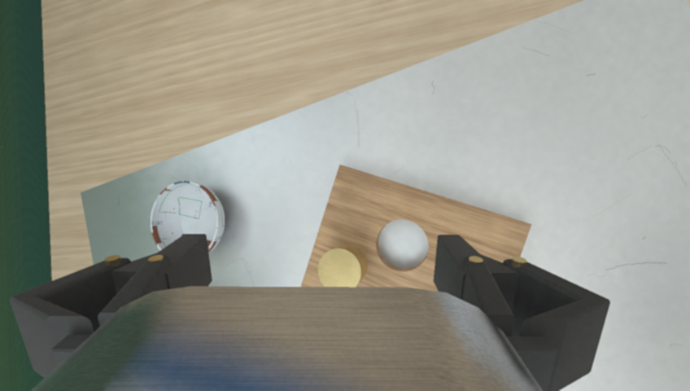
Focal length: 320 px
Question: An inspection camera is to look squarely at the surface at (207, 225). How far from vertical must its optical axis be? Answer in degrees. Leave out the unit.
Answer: 0

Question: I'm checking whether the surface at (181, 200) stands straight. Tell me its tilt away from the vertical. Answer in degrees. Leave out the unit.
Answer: 48

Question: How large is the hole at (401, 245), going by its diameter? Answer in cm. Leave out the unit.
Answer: 4.6

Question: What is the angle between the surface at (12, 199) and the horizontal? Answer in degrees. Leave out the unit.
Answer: 90

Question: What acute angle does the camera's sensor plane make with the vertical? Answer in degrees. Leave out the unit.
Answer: 75

